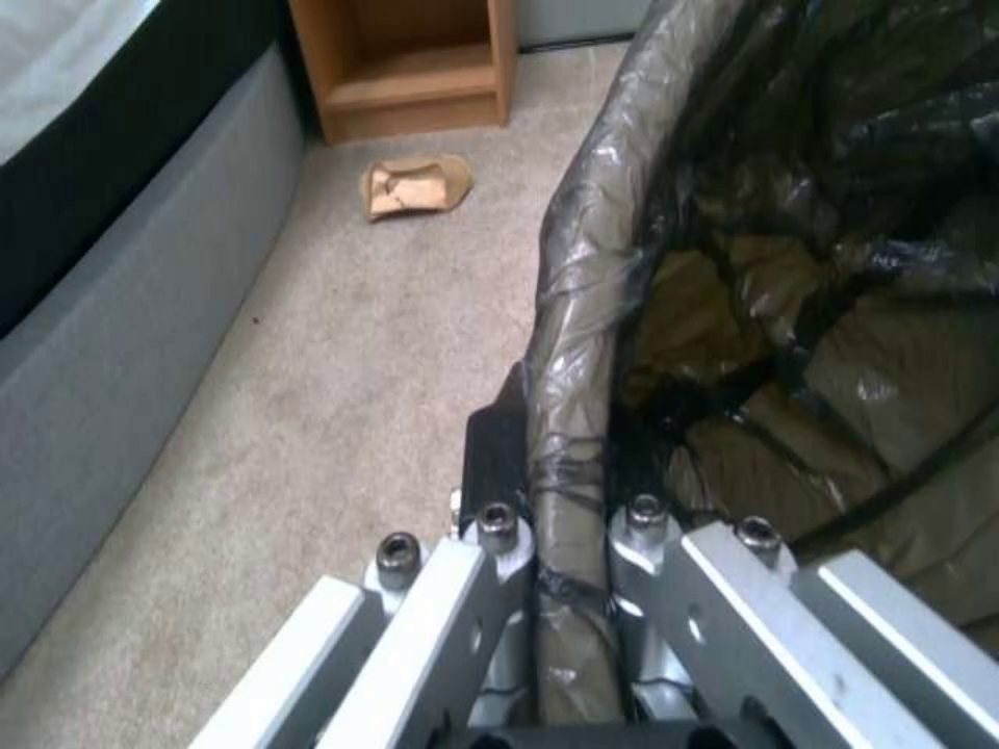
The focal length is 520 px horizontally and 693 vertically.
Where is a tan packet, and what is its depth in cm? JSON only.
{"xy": [415, 188], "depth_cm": 93.5}
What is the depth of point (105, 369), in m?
0.601
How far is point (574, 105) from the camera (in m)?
1.136
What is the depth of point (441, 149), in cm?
108.3
